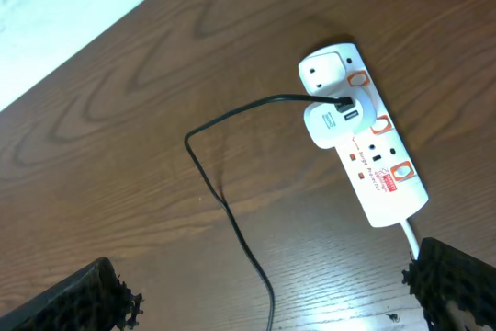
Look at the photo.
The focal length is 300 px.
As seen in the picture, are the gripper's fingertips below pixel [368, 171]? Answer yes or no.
yes
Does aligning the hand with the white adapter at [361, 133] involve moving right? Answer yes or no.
yes
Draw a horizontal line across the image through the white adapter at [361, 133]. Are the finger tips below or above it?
below
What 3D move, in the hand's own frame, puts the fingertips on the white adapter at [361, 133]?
114 mm to the right, 34 mm down, 238 mm forward
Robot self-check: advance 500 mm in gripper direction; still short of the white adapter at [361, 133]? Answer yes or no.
no
